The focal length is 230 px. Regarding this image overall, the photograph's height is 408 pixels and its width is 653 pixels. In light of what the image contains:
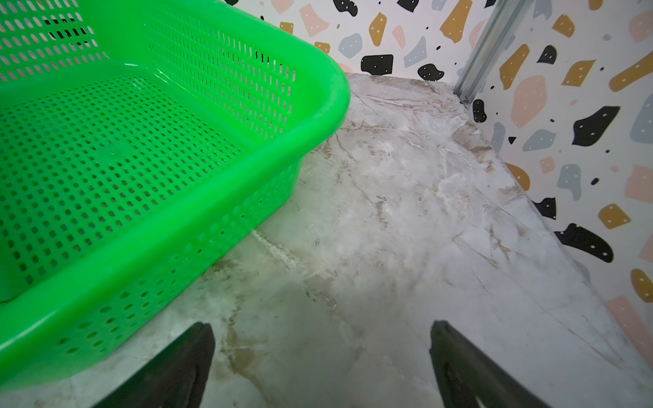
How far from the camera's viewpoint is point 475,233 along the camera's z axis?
21.0 centimetres

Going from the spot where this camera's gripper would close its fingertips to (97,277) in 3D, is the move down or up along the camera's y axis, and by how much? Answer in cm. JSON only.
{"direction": "up", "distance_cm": 2.7}

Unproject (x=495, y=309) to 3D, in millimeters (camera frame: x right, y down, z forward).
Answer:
(130, 74, 170)

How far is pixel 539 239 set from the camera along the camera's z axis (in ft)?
0.70

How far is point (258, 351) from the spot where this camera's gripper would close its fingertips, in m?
0.07

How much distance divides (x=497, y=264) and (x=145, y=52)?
1.456 feet

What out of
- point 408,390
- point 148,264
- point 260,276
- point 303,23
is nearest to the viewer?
point 148,264

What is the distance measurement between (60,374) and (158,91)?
0.901ft

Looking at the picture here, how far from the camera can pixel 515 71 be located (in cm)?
34.3

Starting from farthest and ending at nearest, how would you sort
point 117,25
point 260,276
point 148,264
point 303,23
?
point 303,23 > point 117,25 > point 260,276 > point 148,264

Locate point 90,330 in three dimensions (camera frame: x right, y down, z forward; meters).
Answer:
(-0.100, 0.051, 0.098)

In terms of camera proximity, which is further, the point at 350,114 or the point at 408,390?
the point at 350,114

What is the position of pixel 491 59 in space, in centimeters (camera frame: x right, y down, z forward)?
(28.0, -22.0, 37.6)

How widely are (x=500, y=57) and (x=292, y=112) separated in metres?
0.39

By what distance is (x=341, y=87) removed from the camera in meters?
0.15

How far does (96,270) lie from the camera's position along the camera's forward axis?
7.6 centimetres

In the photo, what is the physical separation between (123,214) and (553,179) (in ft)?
1.50

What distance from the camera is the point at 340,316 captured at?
0.512ft

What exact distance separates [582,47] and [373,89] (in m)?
0.24

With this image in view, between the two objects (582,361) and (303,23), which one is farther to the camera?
(303,23)

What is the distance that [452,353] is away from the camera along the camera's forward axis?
8.0cm

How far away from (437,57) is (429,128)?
17.0 cm

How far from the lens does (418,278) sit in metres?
0.18

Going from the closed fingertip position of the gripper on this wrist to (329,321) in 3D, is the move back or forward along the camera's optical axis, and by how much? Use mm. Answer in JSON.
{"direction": "forward", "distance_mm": 58}

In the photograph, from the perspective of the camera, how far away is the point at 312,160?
0.24 m

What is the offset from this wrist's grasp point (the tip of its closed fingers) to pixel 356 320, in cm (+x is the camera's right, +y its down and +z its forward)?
(2.3, 2.4, 6.0)

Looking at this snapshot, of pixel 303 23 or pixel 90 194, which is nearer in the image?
pixel 90 194
